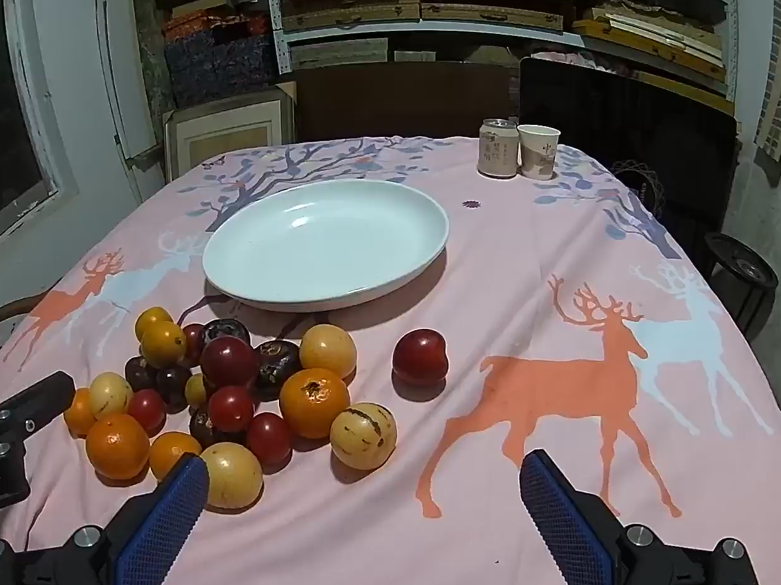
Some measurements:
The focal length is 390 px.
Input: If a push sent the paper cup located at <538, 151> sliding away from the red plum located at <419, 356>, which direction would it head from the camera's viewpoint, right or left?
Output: right
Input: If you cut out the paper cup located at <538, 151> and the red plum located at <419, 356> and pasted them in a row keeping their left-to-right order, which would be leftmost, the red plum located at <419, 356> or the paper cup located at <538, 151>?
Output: the red plum
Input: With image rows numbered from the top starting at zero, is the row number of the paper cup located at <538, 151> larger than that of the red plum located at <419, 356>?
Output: no
